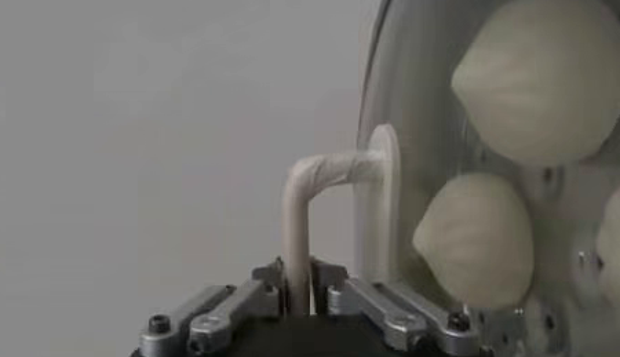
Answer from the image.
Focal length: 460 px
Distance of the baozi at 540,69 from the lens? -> 196 millimeters
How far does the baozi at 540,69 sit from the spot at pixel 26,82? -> 470 millimeters
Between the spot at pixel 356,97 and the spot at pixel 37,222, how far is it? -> 363 millimeters
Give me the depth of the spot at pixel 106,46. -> 466 millimeters
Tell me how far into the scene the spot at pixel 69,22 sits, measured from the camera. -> 460 millimeters
